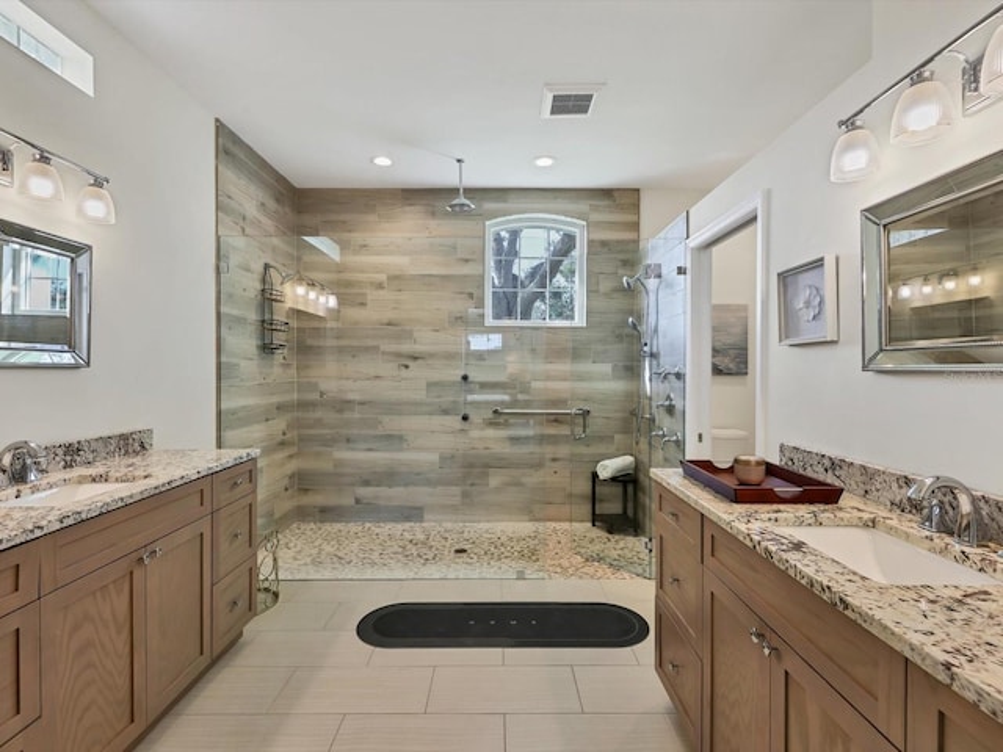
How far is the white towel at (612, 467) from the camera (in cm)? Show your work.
Endpoints: (595, 472), (635, 462)
Actual size: about 32.7 cm
Apparent size = sqrt((635 - 595)^2 + (472 - 462)^2) = 41 px
Focal length: about 490 px
Depth = focal length * actual size / apparent size = 490 * 32.7 / 41 = 390.8 cm
